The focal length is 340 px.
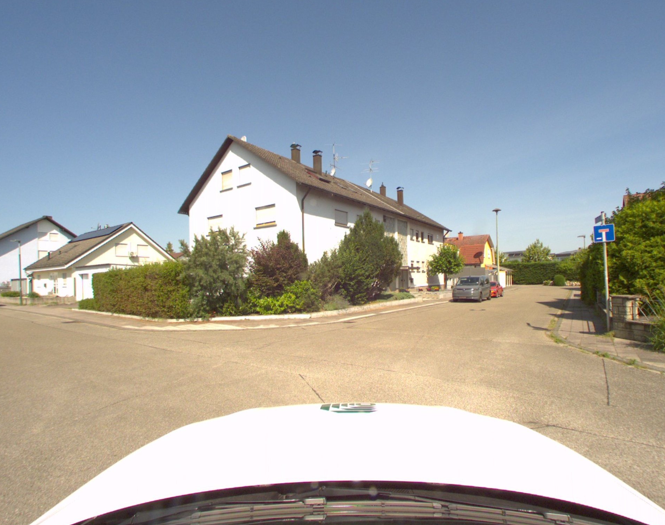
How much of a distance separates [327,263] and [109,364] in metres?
10.2

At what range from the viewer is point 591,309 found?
1589 cm

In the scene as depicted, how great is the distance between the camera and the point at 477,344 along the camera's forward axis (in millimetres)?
7701

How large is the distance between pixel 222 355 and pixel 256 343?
146cm

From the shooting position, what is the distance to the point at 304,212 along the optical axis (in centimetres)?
1845

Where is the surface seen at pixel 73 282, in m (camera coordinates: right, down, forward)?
(-23.48, 1.79, 31.62)

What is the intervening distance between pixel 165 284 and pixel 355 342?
844 centimetres

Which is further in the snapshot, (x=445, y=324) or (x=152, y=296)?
(x=152, y=296)

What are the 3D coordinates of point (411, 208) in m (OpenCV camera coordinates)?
(8.95, -6.01, 38.29)

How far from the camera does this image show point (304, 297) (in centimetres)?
1452

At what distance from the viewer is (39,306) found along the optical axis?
26.5 meters

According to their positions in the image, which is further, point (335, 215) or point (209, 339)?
point (335, 215)

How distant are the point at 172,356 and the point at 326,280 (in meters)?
8.98

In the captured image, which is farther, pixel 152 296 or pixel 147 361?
pixel 152 296

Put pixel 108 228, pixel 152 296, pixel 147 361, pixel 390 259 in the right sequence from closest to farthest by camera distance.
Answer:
1. pixel 147 361
2. pixel 152 296
3. pixel 390 259
4. pixel 108 228

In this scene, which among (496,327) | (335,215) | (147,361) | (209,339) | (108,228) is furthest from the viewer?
(108,228)

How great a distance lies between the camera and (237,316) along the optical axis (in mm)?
13864

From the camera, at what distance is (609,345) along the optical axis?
7150 millimetres

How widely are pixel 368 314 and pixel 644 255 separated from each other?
1004 cm

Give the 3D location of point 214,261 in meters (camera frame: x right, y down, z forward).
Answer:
(-4.63, -0.01, 13.53)

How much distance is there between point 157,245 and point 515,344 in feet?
125

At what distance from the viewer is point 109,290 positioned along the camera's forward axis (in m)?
16.2

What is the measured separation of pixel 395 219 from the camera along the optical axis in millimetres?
27501
